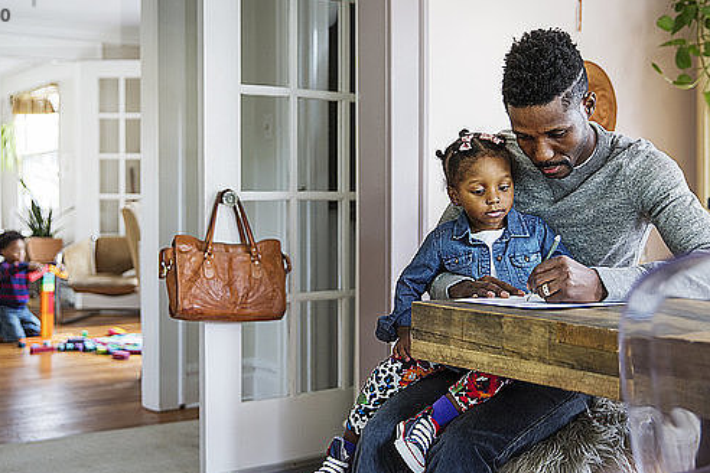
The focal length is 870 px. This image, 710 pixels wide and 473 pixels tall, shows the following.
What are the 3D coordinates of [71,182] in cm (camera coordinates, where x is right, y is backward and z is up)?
(-267, -813, 51)

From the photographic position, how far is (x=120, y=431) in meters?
3.57

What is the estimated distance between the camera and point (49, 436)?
11.6 feet

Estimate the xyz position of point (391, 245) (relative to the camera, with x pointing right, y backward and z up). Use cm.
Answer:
(12, -275, -3)

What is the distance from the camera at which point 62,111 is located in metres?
8.16

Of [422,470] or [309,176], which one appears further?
[309,176]

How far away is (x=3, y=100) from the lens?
29.9 feet

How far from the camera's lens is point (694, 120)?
3.58m

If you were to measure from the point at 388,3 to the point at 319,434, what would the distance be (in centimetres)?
145

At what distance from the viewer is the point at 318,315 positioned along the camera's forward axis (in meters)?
3.03

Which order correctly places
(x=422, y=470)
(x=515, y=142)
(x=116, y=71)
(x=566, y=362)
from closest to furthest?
(x=566, y=362) < (x=422, y=470) < (x=515, y=142) < (x=116, y=71)

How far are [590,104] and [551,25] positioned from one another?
1189 millimetres

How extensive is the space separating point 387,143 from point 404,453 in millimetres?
1242

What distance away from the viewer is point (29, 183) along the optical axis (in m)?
8.51

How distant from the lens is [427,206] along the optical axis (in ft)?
9.19

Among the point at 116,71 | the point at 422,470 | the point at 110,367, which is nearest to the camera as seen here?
the point at 422,470

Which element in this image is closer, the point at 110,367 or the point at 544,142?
the point at 544,142

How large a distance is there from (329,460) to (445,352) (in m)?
0.77

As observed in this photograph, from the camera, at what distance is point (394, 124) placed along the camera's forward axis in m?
2.74

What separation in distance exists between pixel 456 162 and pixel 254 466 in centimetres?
133

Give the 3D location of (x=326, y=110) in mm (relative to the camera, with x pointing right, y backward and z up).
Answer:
(-98, -3026, 440)

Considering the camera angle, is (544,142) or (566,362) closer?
(566,362)

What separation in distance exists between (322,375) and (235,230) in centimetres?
62
